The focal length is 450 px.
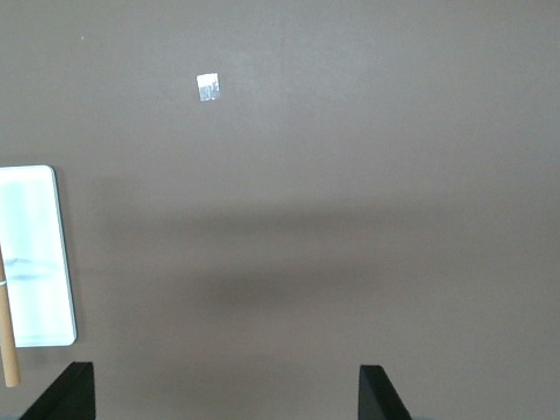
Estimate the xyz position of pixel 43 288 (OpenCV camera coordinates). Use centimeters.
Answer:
(-31.2, 10.4, 57.3)

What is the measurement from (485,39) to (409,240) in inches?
9.99

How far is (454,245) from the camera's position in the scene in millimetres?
577

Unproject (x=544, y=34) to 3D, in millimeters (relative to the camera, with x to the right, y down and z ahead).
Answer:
(309, -206, 534)

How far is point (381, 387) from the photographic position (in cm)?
13.4

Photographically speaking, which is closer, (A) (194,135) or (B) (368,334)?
(A) (194,135)

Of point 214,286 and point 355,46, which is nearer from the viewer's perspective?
point 355,46

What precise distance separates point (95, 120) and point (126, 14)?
133 millimetres

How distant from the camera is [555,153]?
0.559 metres

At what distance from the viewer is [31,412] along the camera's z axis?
0.375 ft

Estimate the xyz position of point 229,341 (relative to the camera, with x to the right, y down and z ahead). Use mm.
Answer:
(-67, 175, 594)

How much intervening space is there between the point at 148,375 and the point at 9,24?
479mm

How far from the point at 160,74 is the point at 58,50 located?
12.7 centimetres

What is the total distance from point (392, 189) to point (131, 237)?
33.6cm

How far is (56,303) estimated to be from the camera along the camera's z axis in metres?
0.576

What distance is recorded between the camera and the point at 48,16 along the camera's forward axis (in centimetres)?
51.7

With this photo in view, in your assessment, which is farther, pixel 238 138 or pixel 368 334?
pixel 368 334

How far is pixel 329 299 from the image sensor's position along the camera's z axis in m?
0.586

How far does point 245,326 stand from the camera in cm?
59.1

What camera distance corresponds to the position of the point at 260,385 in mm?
606
